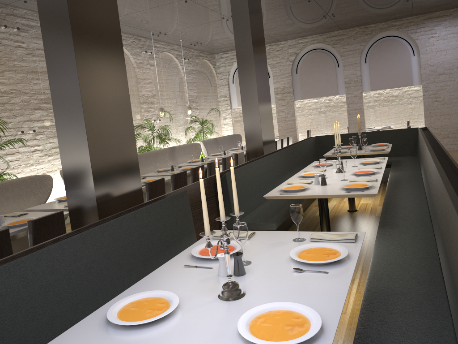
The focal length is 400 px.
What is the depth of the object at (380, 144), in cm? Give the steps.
Opposite edges: (371, 145), (389, 144)
Real span ≈ 32.5 cm
Span in the image = √((389 - 371)² + (145 - 144)²) = 18 px
Distance from the camera = focal length · real span / span in the image = 400 · 32.5 / 18 = 722.2 cm
